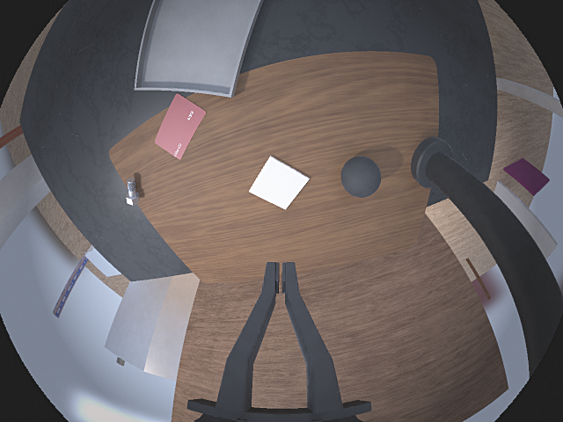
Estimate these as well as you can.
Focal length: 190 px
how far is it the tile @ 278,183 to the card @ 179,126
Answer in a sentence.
A string stretched from the tile @ 278,183 to the card @ 179,126 would measure 16.8 cm.
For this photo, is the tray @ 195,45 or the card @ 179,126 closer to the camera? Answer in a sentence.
Comparing how far the tray @ 195,45 and the card @ 179,126 are from the camera, the nearer is the tray.
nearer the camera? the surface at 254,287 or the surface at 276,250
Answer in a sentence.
Of the surface at 254,287 and the surface at 276,250, the shallower in depth is the surface at 276,250.
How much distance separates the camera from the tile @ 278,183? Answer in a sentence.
The camera is separated from the tile @ 278,183 by 27.0 cm.
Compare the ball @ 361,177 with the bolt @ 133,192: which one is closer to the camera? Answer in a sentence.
Of the ball @ 361,177 and the bolt @ 133,192, the one in front from the camera's view is the ball.
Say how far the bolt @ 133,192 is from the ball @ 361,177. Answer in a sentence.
Going straight from the bolt @ 133,192 to the ball @ 361,177 covers 36.6 cm.
